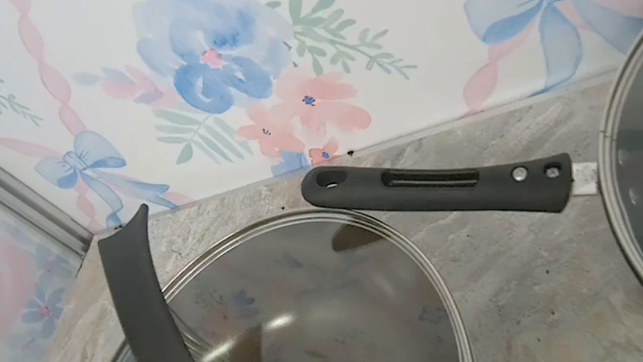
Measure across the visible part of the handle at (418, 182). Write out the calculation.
Real span ≈ 18.1 cm
Endpoints: (301, 182), (571, 182)
Apparent span = 571 - 301 = 270 px
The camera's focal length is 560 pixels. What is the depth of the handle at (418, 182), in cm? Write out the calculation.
Depth = focal length · real span / apparent span = 560 · 18.1 / 270 = 37.5 cm
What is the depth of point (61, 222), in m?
0.789
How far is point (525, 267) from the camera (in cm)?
42.0
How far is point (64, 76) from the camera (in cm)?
58.3
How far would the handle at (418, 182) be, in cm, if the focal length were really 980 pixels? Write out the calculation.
Depth = focal length · real span / apparent span = 980 · 18.1 / 270 = 65.7 cm
